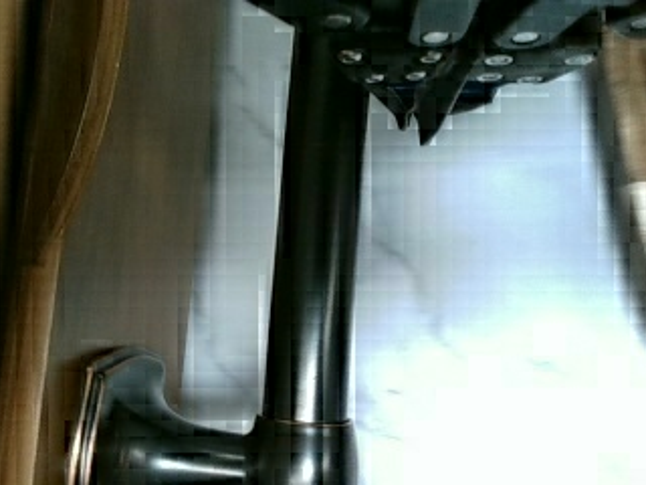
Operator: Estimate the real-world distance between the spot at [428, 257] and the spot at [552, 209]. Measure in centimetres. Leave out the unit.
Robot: 5.3
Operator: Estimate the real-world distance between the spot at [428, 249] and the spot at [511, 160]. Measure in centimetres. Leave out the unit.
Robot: 5.0
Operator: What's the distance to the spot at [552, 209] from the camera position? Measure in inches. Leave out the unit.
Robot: 10.2
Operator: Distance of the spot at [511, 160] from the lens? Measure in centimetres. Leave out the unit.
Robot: 26.4
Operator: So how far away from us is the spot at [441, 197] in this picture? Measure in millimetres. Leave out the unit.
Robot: 266
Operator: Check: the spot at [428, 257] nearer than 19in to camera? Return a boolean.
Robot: true
